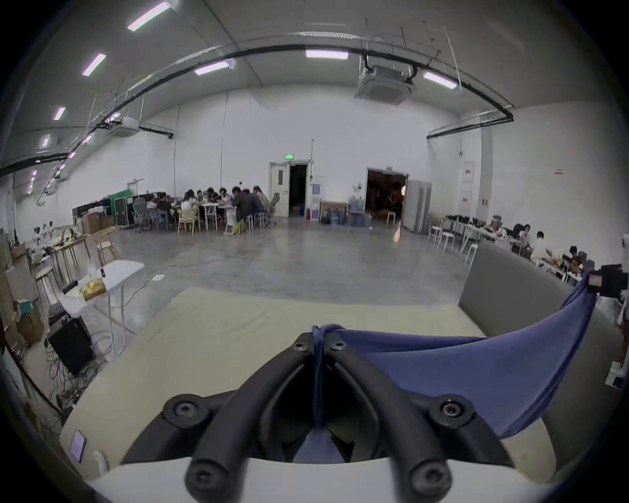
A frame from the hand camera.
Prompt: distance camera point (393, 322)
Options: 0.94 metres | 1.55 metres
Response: 0.94 metres

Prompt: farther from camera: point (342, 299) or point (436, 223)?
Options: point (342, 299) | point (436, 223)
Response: point (436, 223)

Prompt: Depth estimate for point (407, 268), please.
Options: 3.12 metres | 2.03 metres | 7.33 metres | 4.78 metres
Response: 3.12 metres

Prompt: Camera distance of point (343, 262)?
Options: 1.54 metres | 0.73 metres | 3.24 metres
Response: 3.24 metres

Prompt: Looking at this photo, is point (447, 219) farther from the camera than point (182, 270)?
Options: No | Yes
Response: Yes

